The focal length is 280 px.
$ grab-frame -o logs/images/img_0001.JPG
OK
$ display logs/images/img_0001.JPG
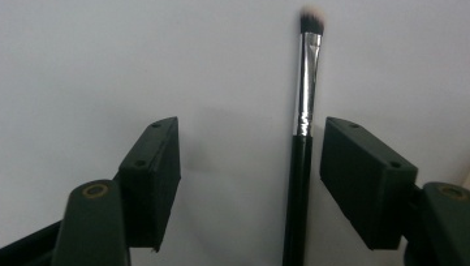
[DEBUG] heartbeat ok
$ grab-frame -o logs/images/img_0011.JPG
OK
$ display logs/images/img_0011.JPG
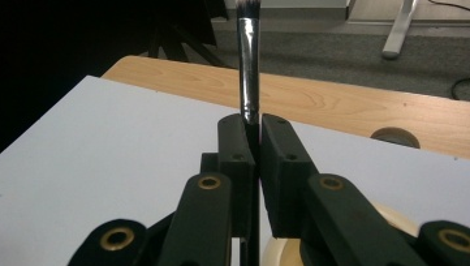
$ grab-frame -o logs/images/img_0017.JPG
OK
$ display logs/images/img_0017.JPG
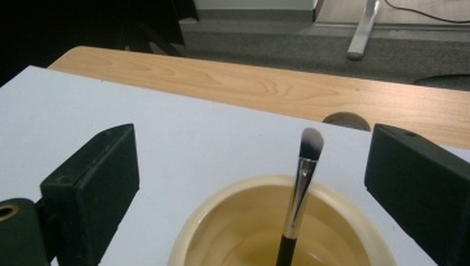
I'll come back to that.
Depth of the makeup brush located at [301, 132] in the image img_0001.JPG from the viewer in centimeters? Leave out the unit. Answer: 10.7
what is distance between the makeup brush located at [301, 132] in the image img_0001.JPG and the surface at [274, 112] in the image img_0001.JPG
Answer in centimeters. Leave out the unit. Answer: 1.3
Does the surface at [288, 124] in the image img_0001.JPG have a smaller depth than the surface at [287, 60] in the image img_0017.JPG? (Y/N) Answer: Y
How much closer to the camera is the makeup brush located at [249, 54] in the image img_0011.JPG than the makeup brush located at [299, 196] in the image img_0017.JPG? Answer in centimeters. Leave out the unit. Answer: 3.5
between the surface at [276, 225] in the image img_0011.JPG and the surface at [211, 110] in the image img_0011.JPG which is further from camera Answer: surface at [211, 110] in the image img_0011.JPG
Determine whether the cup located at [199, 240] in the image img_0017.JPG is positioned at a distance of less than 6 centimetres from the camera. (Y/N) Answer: N
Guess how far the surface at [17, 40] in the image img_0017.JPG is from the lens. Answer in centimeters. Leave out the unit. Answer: 89.1
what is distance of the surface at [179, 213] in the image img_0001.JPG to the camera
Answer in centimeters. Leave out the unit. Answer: 11.1
